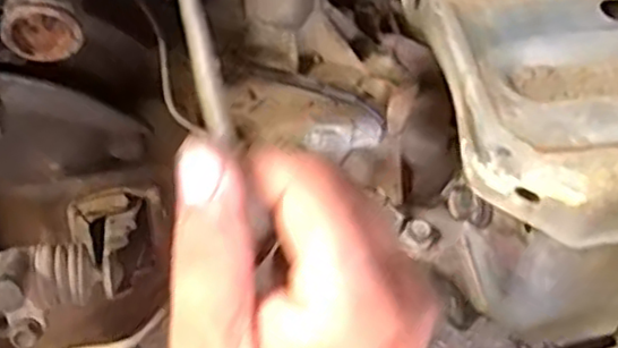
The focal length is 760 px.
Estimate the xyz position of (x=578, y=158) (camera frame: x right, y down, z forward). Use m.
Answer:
(0.108, -0.006, 0.316)

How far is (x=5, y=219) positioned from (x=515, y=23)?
0.906 ft

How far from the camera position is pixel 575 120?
0.327 m

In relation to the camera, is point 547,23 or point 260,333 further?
point 547,23

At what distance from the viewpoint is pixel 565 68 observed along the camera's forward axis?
0.355m

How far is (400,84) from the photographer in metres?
0.406

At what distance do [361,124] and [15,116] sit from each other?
183mm

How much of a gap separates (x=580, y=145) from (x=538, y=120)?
0.019 m

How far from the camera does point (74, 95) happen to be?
41.4 centimetres

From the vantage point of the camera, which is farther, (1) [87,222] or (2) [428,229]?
(2) [428,229]

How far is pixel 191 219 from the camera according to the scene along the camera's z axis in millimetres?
232

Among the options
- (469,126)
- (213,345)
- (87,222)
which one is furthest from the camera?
(87,222)

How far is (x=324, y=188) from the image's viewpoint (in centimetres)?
23.3

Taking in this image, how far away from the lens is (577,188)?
312mm

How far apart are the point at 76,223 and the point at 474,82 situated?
0.216m

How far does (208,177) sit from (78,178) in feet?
0.664

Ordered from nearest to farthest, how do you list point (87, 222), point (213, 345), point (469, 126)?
1. point (213, 345)
2. point (469, 126)
3. point (87, 222)

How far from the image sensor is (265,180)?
0.237 metres

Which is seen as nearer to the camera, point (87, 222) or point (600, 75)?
point (600, 75)

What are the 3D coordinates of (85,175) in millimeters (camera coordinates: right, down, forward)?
(-125, 1, 412)

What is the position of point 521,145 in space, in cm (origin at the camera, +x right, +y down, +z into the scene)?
(8.6, -1.1, 31.8)

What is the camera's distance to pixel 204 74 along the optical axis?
0.240 metres

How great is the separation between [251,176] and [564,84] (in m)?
0.177
